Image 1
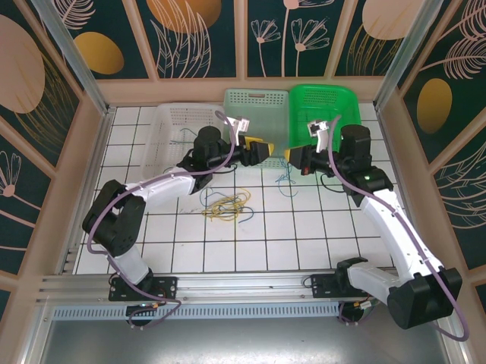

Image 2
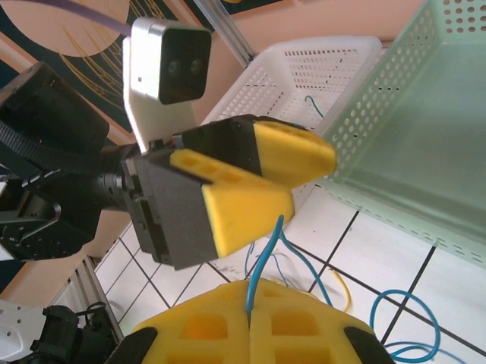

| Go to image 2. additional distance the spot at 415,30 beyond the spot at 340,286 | 62mm |
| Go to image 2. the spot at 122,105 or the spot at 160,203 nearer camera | the spot at 160,203 |
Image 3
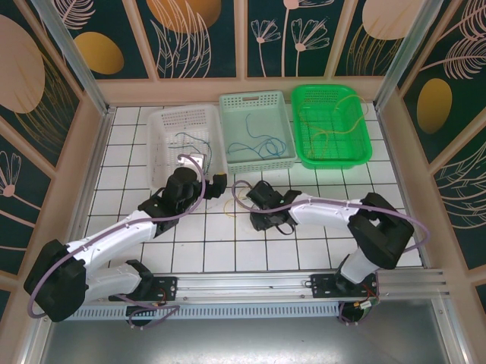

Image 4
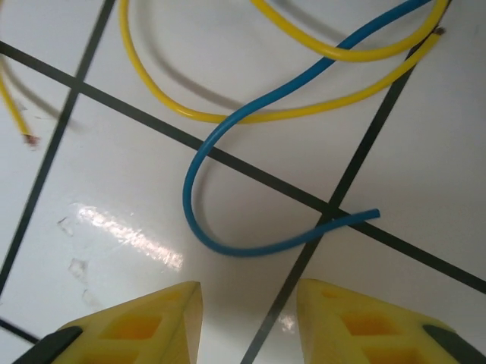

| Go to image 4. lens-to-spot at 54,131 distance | 109mm |
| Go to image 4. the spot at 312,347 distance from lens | 75mm |
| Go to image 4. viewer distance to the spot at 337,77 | 98mm |
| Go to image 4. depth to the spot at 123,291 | 113mm |
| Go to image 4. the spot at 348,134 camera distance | 99mm |
